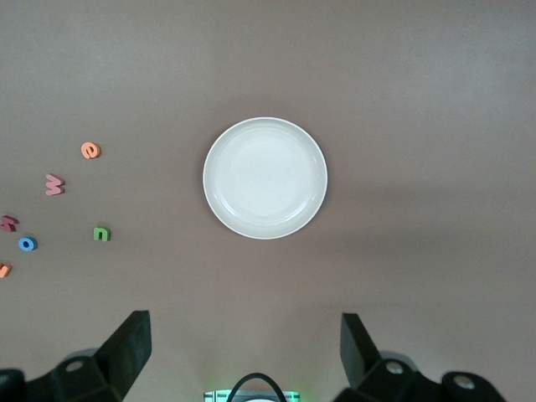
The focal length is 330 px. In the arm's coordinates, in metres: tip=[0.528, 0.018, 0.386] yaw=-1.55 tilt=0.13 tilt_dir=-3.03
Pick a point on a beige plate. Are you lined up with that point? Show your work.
Beige plate: pixel (264, 177)
Going straight down, the gripper lands at: (258, 182)
Error right in the image ≈ 0.010 m
Error up in the image ≈ 0.007 m
Image right, in the arm's axes = (cos(yaw), sin(yaw)) = (cos(-1.55), sin(-1.55)) = (0.021, -1.000)
Image up, in the arm's axes = (-sin(yaw), cos(yaw)) = (1.000, 0.021)
Move = error right × image right + error up × image up = 0.010 × (0.021, -1.000) + 0.007 × (1.000, 0.021) = (0.007, -0.010) m
Target = tip + move = (0.528, 0.018) + (0.007, -0.010) = (0.535, 0.008) m
Length of the move = √(0.007² + (-0.010)²) = 0.012 m
Lined up (within 0.02 m)? 0.012 < 0.02, so yes
